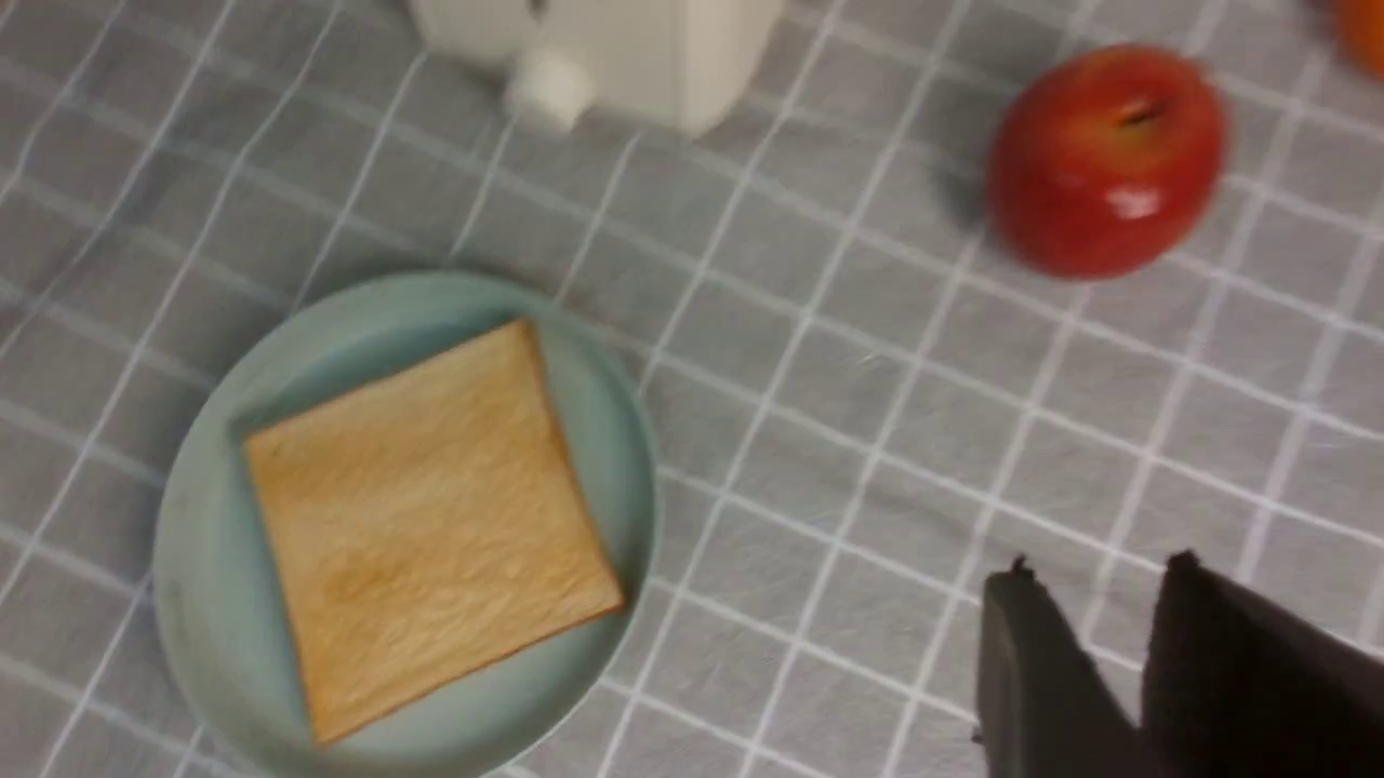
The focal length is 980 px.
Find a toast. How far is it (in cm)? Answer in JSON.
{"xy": [427, 519], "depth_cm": 34.7}
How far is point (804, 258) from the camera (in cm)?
39.6
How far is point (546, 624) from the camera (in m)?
0.340
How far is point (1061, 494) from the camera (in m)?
0.374
